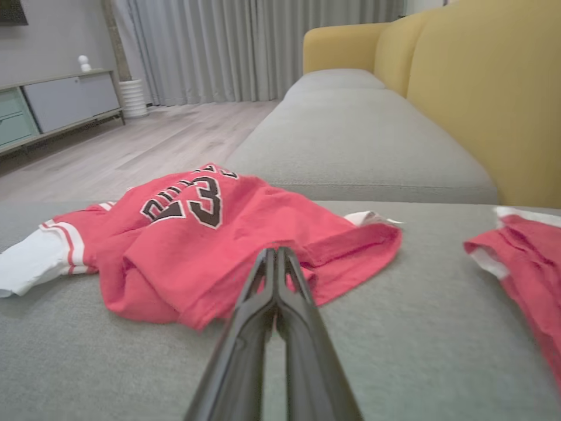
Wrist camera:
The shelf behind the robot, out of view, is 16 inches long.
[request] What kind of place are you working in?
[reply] You are in a living-room-like space with a large upholstered sofa and a wood-look floor.
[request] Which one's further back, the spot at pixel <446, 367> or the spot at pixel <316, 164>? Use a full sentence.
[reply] When the spot at pixel <446, 367> and the spot at pixel <316, 164> are compared by camera distance, the farther is the spot at pixel <316, 164>.
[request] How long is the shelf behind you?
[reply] 16 inches
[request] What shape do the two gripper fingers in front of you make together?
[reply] They make a narrow, upward-pointing wedge that tapers to a tip.
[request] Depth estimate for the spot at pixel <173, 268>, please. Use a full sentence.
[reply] The depth of the spot at pixel <173, 268> is 21.3 cm.
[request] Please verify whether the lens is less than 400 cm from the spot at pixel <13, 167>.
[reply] Yes
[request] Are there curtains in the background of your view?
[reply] Yes, there are.
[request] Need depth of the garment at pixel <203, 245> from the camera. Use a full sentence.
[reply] The depth of the garment at pixel <203, 245> is 25.6 cm.
